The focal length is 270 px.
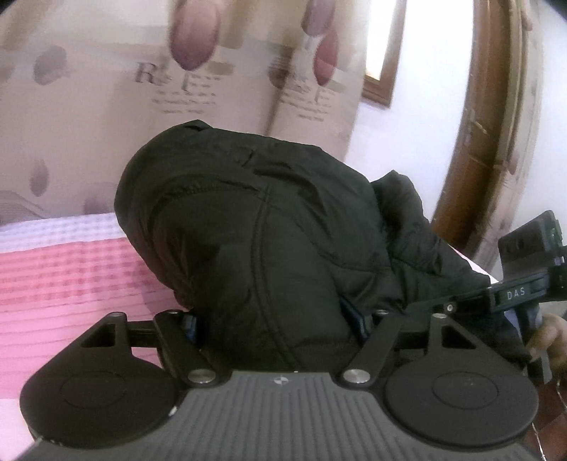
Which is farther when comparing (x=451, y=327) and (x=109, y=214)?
(x=109, y=214)

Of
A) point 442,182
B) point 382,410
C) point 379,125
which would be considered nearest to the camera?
point 382,410

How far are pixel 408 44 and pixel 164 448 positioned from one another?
946 mm

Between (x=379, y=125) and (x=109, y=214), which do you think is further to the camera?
(x=379, y=125)

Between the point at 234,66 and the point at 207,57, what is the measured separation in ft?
0.216

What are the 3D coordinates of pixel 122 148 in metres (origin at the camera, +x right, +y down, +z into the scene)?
(-0.334, -0.184, 0.475)

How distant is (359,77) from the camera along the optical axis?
551mm

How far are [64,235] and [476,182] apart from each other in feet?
5.362

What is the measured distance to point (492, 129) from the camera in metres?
0.976

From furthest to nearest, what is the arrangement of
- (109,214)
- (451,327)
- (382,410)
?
(109,214)
(451,327)
(382,410)

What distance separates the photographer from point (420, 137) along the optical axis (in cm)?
80.6

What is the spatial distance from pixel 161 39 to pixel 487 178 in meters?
1.590

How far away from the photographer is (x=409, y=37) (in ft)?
1.909

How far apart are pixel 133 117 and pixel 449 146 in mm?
1109

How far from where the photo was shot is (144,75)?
16.29 inches

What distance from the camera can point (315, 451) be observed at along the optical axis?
36 millimetres

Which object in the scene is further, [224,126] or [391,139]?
[391,139]

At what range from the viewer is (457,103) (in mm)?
797

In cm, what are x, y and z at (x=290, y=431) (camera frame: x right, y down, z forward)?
(0.2, 3.9, 4.2)

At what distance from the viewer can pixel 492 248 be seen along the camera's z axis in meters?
1.247

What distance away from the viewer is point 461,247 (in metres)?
1.321

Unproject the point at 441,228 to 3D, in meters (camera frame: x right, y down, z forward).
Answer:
(0.800, -0.033, 1.133)

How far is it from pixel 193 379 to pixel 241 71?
56.7 cm
